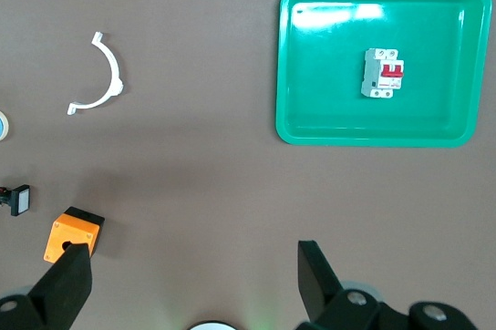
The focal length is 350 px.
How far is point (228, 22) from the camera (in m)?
0.59
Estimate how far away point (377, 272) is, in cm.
66.1
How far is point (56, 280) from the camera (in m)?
0.12
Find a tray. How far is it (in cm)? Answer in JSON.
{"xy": [305, 109], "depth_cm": 61.3}
